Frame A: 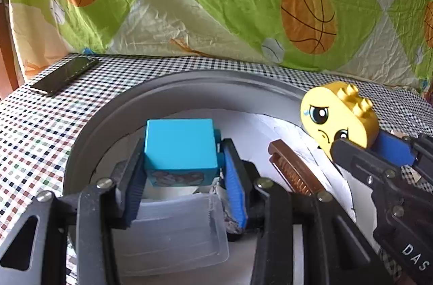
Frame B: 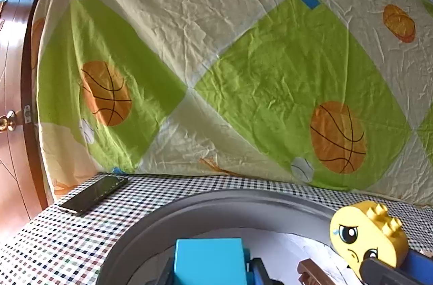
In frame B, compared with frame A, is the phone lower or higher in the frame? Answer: lower
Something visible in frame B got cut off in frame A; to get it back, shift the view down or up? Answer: up
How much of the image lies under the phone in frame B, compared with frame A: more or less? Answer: less
